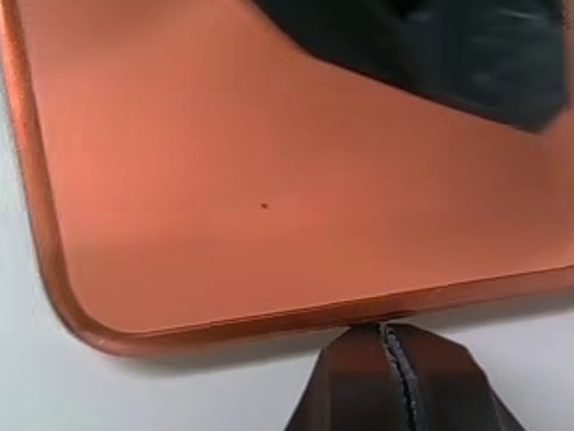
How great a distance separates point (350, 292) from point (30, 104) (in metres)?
0.046

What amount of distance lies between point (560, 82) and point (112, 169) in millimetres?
54

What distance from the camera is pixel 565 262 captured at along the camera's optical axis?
0.099 metres

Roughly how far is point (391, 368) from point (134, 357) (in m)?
0.037

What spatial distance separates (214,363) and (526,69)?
0.175 feet

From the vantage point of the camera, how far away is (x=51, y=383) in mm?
99

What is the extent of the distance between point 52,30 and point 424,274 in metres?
0.055

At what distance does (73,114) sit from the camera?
0.094m

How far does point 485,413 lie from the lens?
7.1 centimetres

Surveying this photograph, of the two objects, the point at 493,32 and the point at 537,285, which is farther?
the point at 537,285

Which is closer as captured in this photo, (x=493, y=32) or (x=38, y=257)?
(x=493, y=32)

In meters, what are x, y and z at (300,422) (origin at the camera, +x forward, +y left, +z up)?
(0.074, -0.001, -0.021)

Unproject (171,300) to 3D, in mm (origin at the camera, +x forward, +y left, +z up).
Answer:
(96, 15, -11)

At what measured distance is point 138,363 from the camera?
9.8 cm

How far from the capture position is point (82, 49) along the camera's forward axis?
93 millimetres

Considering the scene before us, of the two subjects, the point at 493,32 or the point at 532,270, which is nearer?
the point at 493,32

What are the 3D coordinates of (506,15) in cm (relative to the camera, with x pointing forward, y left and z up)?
(7.0, -2.0, 1.8)

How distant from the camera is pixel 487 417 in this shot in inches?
2.79

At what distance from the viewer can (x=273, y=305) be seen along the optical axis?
3.75 inches

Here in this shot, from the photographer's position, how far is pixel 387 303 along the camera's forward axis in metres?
0.092

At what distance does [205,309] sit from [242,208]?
14mm
